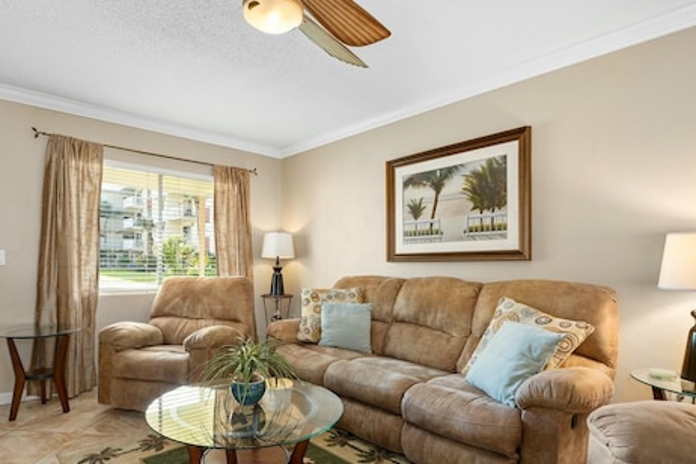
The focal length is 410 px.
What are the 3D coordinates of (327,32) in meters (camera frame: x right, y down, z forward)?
(-0.10, -0.85, 1.83)

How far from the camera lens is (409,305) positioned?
3.27 metres

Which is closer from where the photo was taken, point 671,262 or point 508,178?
point 671,262

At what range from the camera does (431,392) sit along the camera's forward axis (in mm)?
2222

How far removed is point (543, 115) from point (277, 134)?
8.43ft

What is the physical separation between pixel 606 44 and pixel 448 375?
89.1 inches

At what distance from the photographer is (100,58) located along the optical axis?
2719mm

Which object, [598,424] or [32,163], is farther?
[32,163]

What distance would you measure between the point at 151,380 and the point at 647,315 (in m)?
3.27

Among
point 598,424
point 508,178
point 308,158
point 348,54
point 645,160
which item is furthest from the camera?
point 308,158

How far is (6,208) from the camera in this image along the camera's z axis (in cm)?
306

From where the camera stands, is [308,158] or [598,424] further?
[308,158]

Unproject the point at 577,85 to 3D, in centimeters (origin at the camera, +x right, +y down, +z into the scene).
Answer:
(147, -94, 293)

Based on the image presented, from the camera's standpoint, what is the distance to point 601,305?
249 cm

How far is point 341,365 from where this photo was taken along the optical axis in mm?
2719

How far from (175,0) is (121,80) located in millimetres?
1220

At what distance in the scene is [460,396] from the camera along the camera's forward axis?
2140 millimetres

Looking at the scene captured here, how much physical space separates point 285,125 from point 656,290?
3.27 meters

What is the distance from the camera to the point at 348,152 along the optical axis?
4.35 meters

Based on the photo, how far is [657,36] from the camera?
8.71 ft

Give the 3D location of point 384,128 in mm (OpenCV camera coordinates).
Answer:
(322, -968, 4037)

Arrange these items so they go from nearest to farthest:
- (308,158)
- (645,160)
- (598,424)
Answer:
(598,424) → (645,160) → (308,158)

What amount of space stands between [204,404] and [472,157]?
264cm
